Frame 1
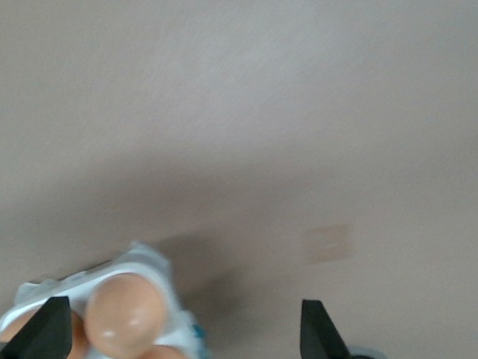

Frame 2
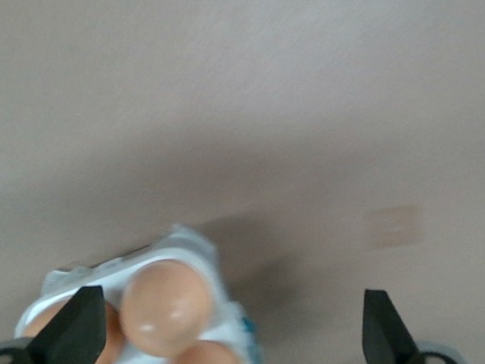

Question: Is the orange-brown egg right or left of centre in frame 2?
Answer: Left

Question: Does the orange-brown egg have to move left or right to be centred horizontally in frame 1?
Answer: Right

